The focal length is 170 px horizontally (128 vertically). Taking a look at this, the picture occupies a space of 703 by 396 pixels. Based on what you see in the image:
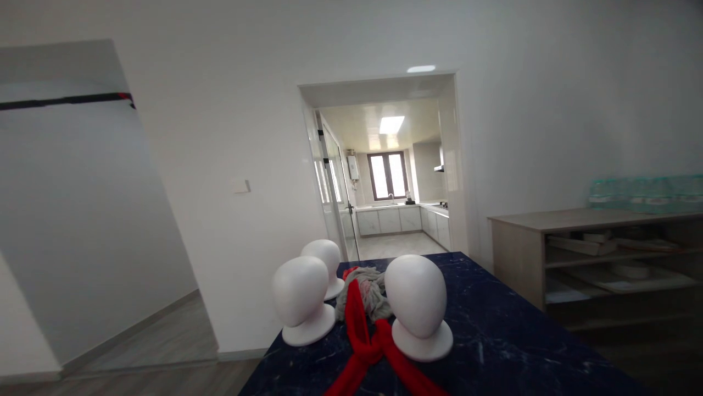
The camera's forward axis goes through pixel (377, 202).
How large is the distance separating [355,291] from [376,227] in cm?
339.3

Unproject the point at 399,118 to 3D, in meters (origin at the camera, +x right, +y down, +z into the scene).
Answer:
(0.272, -1.394, 2.155)

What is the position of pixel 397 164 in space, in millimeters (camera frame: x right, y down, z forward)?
(467, -1237, 4174)

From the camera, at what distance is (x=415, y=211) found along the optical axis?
403.1 cm

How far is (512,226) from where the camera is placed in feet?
2.961

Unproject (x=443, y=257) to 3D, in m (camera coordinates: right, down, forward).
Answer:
(0.385, 0.417, 1.007)

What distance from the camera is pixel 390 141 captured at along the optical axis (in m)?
3.894

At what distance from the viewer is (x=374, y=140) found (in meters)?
3.735

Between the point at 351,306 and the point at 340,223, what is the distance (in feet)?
2.713

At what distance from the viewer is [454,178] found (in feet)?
3.578

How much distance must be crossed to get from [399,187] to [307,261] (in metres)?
3.858

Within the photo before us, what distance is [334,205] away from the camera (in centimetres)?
129.4

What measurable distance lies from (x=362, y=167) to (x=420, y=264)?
4068mm

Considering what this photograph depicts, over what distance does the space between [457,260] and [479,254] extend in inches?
11.02

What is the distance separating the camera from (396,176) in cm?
424.2

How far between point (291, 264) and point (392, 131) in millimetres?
2587

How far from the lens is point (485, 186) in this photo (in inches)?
39.22

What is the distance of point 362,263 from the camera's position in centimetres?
106.6
